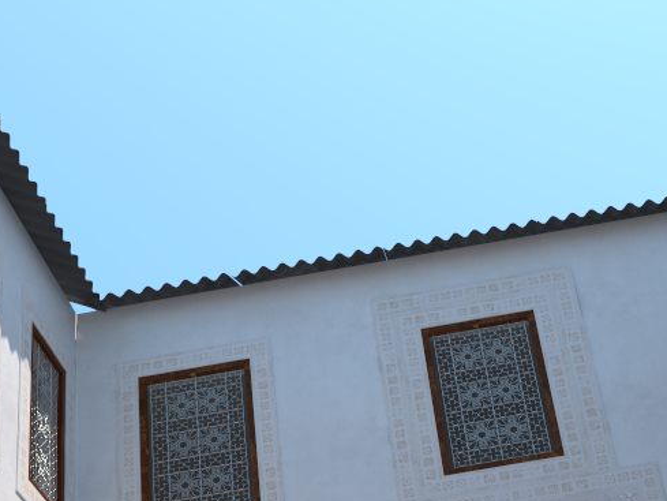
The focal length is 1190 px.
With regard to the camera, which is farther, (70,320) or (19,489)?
(70,320)

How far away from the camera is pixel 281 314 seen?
710 centimetres

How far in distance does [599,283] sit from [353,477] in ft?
5.97

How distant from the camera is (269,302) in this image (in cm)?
717

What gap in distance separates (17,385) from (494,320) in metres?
2.59

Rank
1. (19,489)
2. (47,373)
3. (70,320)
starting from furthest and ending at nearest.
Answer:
(70,320) → (47,373) → (19,489)

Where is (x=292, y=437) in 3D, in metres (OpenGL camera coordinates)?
(-0.23, -1.00, -6.54)

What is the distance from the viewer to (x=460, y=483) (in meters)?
6.16

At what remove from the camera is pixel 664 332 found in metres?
6.56

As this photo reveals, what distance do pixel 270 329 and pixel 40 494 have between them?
169 centimetres

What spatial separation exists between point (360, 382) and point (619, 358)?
4.72 ft

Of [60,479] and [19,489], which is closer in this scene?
[19,489]

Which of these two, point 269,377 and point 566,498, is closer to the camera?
point 566,498

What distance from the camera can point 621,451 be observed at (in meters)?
6.13

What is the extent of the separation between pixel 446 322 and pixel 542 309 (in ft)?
1.79

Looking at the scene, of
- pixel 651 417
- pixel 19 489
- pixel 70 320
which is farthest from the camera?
pixel 70 320

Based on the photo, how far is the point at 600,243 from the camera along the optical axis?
7035 millimetres

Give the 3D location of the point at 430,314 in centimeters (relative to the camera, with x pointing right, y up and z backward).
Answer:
(55, -35, -691)

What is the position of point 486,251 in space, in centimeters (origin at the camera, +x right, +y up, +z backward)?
(89, 0, -714)

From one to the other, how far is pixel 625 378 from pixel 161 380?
2615mm

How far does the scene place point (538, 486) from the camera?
6072 millimetres

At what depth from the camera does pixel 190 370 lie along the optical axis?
6951mm

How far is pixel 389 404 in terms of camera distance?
6559 millimetres
